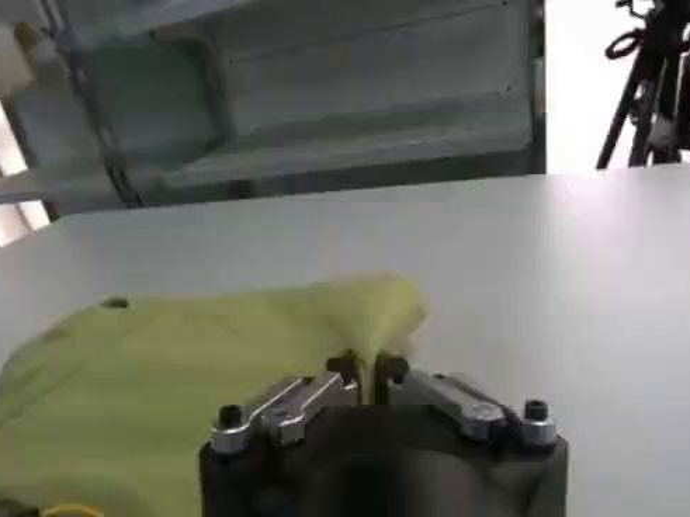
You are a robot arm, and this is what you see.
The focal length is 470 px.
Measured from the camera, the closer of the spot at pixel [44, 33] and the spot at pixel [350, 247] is the spot at pixel [350, 247].
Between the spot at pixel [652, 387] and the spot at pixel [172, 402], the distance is 0.234 m.
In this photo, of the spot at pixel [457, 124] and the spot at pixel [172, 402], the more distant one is the spot at pixel [457, 124].
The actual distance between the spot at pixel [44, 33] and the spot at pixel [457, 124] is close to 1.091 m.
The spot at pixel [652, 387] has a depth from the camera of 0.213 m.
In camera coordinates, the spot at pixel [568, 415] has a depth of 0.210 m.
